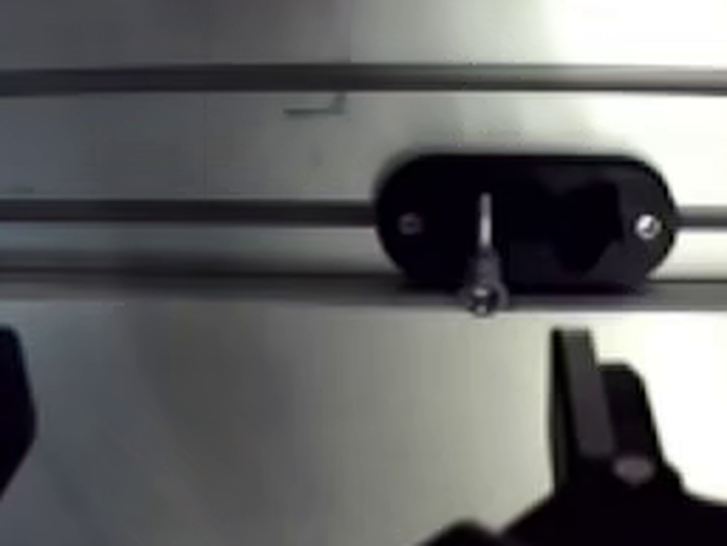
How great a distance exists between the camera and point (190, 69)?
372 millimetres

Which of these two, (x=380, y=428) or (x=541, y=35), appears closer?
(x=541, y=35)

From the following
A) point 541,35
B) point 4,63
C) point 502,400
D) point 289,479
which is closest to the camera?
point 541,35

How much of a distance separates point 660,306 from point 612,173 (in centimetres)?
5.2

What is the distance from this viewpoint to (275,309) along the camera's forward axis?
0.393 m

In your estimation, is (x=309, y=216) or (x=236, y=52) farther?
(x=309, y=216)

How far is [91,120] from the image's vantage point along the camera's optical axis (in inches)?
14.96

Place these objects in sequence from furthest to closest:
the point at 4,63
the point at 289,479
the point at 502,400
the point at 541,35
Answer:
the point at 289,479, the point at 502,400, the point at 4,63, the point at 541,35

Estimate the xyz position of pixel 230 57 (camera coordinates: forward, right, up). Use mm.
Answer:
(364, -46, 73)

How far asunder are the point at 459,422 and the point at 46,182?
179mm

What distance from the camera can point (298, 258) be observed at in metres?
0.395

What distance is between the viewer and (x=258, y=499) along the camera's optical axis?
432mm

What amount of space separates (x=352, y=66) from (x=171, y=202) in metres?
0.084

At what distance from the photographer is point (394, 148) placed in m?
0.372

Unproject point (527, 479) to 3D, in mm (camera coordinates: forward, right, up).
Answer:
(414, 63, -80)

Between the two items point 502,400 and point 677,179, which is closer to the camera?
point 677,179

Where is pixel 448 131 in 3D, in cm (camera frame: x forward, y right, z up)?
(36.7, 2.9, 4.8)

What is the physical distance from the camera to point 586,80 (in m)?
0.357

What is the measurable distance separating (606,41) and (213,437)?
0.212m

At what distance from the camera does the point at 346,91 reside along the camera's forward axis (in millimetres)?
366

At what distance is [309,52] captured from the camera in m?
0.360

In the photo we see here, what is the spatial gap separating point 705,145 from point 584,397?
240 mm

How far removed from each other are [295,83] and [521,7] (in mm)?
81
